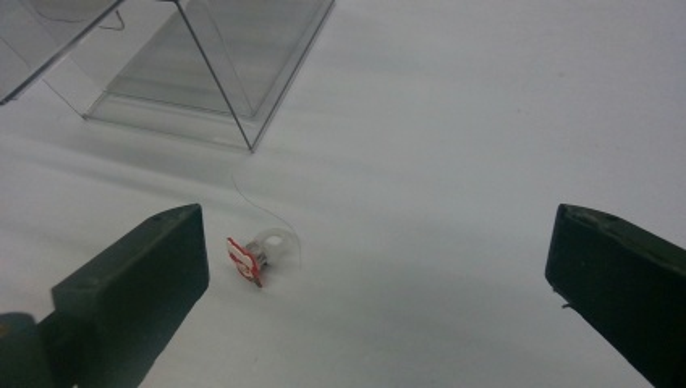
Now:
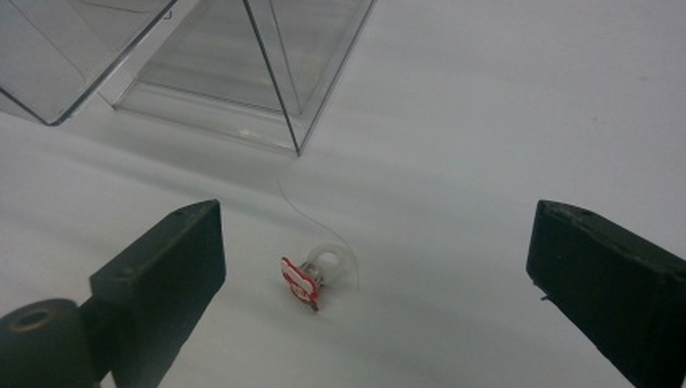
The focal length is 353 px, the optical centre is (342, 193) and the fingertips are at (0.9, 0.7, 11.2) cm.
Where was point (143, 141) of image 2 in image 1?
[109, 146]
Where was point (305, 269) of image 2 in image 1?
[249, 249]
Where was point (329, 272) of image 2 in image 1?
[273, 252]
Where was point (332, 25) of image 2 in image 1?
[284, 38]
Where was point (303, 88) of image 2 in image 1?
[254, 93]
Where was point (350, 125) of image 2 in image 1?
[299, 125]
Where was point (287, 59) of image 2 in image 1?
[234, 67]
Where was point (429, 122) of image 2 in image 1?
[373, 120]
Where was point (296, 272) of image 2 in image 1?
[239, 250]
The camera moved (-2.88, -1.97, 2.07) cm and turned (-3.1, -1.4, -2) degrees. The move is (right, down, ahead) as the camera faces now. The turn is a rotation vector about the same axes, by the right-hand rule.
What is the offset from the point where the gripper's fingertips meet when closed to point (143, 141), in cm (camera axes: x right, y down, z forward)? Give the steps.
In image 1: (109, 146)
Lens distortion: small
Without the rotation = (109, 146) rotated by (3.1, 1.4, 2) degrees = (121, 119)
Disparity in x = 121 - 143 = -22 px
Pixels from centre = 121 - 342 = -221 px
Depth = (focal length · move right - pixels from centre · move ahead) / disparity = (353 · (-2.88) - (-221) · 2.07) / (-22) = (-1016.64 - (-457.47)) / (-22) = -559.17 / (-22) = 25.4 cm
Right of the camera ≈ -14.5 cm
Down from the camera ≈ -3.8 cm
From the fingertips = (right, down, depth) - fingertips = (-14.5, -3.8, 25.4) - (0.9, 0.7, 11.2) = (-15.4, -4.5, 14.2) cm
If I closed now, would that point be between the fingertips? no
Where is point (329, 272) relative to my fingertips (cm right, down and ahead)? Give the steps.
In image 1: (273, 252)
Lens distortion: small
Without the rotation = (273, 252) rotated by (3.1, 1.4, 2) degrees = (281, 230)
Disparity in x = 281 - 329 = -48 px
Pixels from centre = 281 - 342 = -61 px
Depth = (focal length · move right - pixels from centre · move ahead) / disparity = (353 · (-2.88) - (-61) · 2.07) / (-48) = (-1016.64 - (-126.27)) / (-48) = -890.37 / (-48) = 18.5 cm
Right of the camera = (x - centre x) · depth / focal length = (329 - 342) · 18.5 / 353 = -0.7 cm
Down from the camera = (y - centre y) · depth / focal length = (272 - 193) · 18.5 / 353 = 4.1 cm
From the fingertips = (right, down, depth) - fingertips = (-0.7, 4.1, 18.5) - (0.9, 0.7, 11.2) = (-1.6, 3.4, 7.3) cm
If I closed now, would that point be between the fingertips? no
